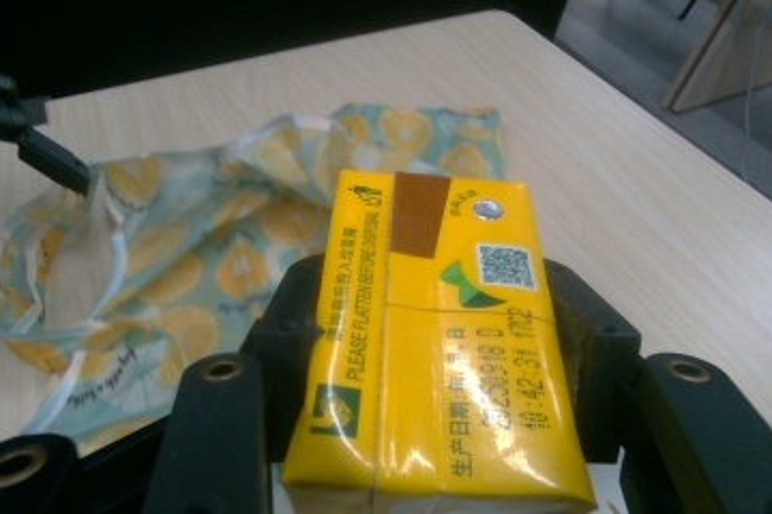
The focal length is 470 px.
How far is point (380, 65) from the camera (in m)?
0.511
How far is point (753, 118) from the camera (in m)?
1.576
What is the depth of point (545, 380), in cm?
7.3
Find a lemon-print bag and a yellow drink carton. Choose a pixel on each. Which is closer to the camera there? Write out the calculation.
Lemon-print bag: at (215, 208), depth ≈ 33.5 cm
Yellow drink carton: at (436, 433), depth ≈ 6.7 cm
Comparison: 6.7 < 33.5
Closer: yellow drink carton
